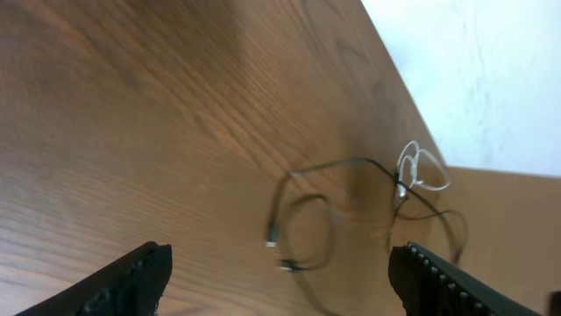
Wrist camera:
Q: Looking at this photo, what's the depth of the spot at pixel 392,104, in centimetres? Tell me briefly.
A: From where the picture was taken, the spot at pixel 392,104 is about 62.0 centimetres away.
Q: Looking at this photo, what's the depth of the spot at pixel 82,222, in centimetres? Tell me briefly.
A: From where the picture was taken, the spot at pixel 82,222 is about 24.3 centimetres away.
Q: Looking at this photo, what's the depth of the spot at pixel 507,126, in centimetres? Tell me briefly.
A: From where the picture was taken, the spot at pixel 507,126 is about 65.4 centimetres away.
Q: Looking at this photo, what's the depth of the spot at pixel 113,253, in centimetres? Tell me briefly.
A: From where the picture was taken, the spot at pixel 113,253 is about 26.3 centimetres away.
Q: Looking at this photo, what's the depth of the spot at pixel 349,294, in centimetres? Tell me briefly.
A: From where the picture was taken, the spot at pixel 349,294 is about 58.4 centimetres away.
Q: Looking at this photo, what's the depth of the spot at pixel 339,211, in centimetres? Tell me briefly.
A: From where the picture was taken, the spot at pixel 339,211 is about 52.2 centimetres away.
